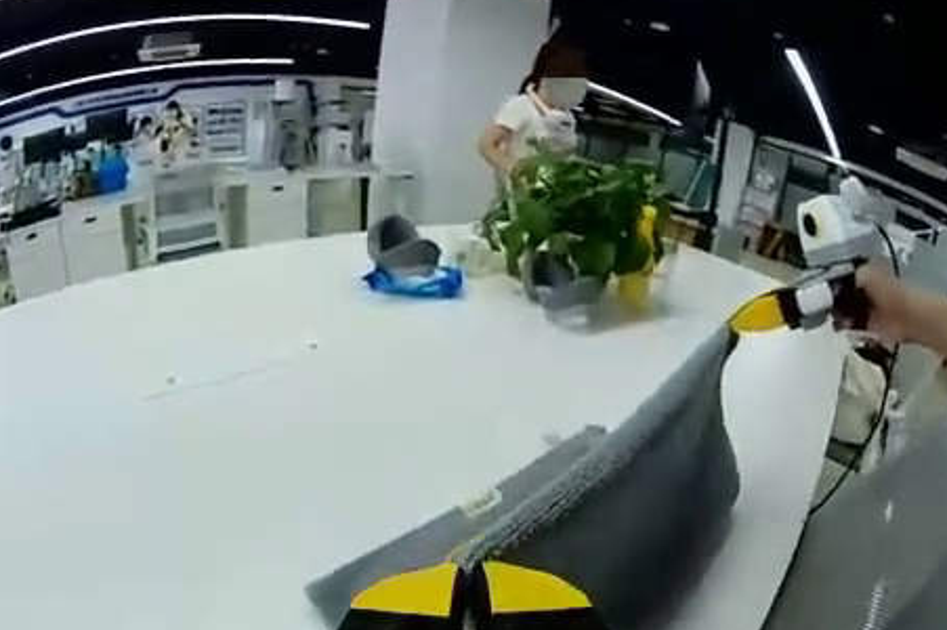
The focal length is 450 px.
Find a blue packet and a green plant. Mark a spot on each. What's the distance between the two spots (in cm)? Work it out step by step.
Blue packet: pixel (444, 282), depth ~ 77.6 cm
Green plant: pixel (574, 208), depth ~ 74.6 cm
Gap across the image ~ 26.5 cm
Depth gap = 77.6 - 74.6 = 3.0 cm
Straight-line distance = sqrt(gap across the image**2 + depth gap**2) = sqrt(26.5**2 + 3.0**2) = 26.7 cm
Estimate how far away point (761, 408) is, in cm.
56.4
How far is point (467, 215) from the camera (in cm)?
349.0
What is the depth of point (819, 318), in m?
0.298
